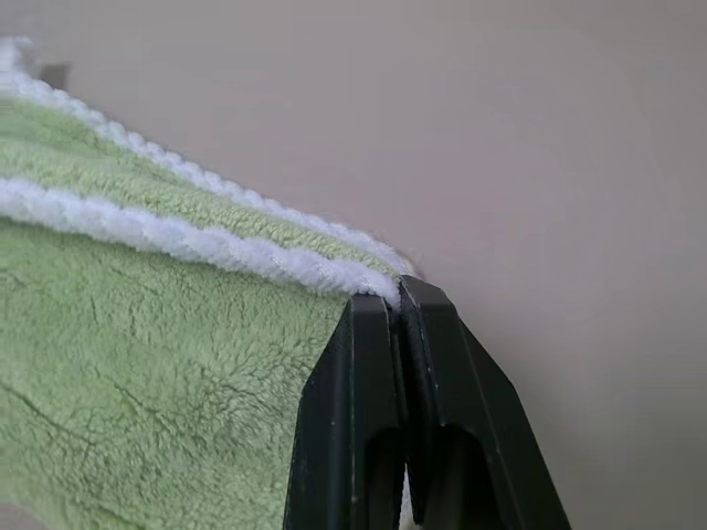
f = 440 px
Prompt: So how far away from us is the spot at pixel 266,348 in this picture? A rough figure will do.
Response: 10 cm

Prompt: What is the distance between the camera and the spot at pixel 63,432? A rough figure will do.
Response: 9 cm

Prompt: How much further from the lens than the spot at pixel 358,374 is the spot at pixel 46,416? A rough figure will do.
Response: 3 cm

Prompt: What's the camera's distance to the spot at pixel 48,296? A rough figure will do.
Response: 10 cm

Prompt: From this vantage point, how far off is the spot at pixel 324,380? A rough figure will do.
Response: 7 cm

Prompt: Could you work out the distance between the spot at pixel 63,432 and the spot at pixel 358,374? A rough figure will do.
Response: 7 cm

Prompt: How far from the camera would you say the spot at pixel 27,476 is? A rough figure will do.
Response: 9 cm

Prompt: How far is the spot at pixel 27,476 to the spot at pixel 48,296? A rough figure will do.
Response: 4 cm

